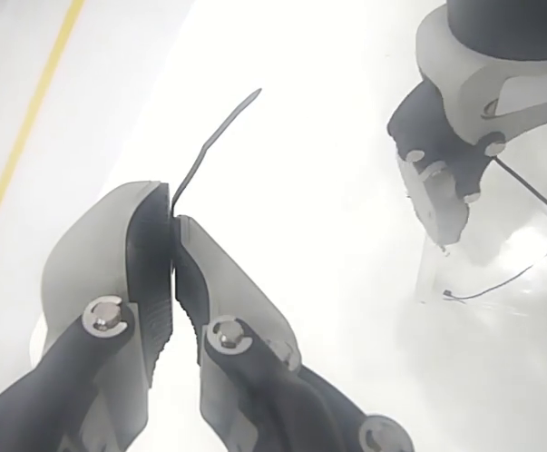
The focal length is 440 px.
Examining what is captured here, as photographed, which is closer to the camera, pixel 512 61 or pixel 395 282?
pixel 512 61

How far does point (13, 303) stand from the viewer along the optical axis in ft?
6.053

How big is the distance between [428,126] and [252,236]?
256mm

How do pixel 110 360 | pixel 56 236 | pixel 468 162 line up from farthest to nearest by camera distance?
pixel 56 236 → pixel 468 162 → pixel 110 360

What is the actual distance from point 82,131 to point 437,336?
5.572 ft

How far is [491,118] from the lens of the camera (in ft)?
0.621

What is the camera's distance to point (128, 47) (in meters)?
1.604

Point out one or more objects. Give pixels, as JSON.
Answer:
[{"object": "thin black zip tie", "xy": [215, 136]}]

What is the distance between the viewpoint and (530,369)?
328 millimetres

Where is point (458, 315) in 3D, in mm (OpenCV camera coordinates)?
(134, 66, 353)

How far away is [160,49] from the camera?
1.511 m

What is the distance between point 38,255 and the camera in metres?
1.779

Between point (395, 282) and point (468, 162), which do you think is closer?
point (468, 162)

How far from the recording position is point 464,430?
0.341m

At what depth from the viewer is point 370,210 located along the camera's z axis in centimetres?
39.4

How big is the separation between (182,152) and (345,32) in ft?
0.692

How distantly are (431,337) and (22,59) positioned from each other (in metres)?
2.392

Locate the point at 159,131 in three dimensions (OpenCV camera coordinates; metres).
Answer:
(-0.140, -0.118, 0.525)
